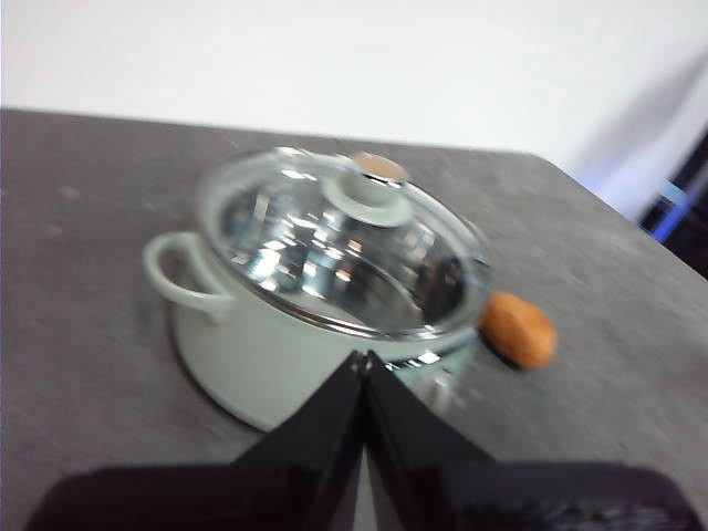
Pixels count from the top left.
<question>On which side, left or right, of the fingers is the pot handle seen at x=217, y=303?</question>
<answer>Should be left.</answer>
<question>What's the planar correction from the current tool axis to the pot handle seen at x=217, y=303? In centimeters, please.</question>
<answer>Move 9.1 cm to the left and 6.1 cm down.</answer>
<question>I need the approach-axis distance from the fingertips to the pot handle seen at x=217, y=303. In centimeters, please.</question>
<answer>17.2 cm in the pointing direction.</answer>
